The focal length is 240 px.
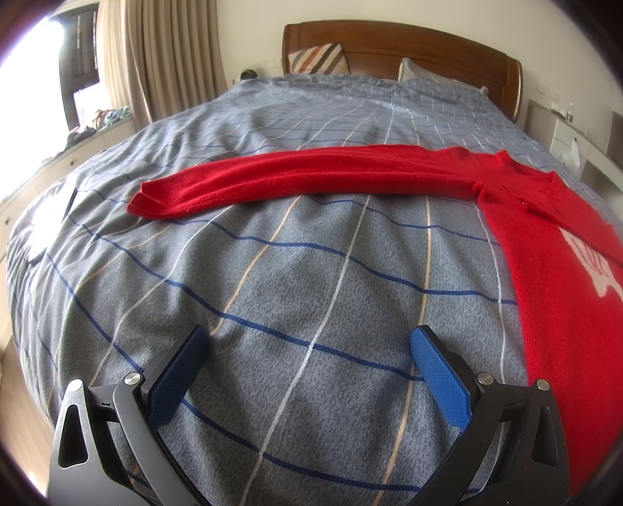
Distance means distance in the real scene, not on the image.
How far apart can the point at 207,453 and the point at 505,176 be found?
39.9cm

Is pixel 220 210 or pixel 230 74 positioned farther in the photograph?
pixel 230 74

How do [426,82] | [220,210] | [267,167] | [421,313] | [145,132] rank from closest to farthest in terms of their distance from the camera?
[421,313], [220,210], [267,167], [145,132], [426,82]

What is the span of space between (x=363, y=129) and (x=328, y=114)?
13.5cm

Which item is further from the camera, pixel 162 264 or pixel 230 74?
pixel 230 74

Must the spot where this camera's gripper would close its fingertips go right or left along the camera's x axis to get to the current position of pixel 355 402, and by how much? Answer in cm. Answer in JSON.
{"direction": "right", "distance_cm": 1.8}

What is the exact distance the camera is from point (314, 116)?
1.273 ft

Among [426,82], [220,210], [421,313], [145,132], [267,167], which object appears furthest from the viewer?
[426,82]

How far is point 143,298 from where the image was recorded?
10.7 centimetres

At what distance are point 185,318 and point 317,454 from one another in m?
0.08

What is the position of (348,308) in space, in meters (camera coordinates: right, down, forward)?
(0.018, 0.022, 0.106)

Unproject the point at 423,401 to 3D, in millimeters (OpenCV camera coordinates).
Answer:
(45, 56, 73)

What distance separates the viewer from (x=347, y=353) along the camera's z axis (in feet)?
0.30

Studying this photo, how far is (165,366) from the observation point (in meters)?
0.07

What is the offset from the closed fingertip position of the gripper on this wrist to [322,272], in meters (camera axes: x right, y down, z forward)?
(0.007, -0.028, -0.010)

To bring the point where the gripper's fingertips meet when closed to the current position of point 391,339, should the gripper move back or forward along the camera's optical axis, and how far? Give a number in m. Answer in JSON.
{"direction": "back", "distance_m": 0.037}

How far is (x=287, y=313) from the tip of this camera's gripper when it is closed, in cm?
2.9

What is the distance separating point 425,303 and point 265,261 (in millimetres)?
85

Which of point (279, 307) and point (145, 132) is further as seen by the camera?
point (145, 132)

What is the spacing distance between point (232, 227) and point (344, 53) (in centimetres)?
179.1

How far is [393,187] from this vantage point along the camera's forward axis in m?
0.17

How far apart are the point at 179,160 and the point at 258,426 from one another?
0.30 meters

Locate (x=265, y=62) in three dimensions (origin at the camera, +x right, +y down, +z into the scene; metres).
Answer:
(-0.360, -1.651, 1.496)

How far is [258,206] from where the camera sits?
0.17 meters

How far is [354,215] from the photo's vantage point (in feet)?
0.50

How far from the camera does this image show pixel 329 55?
119.9 cm

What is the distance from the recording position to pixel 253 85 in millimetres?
872
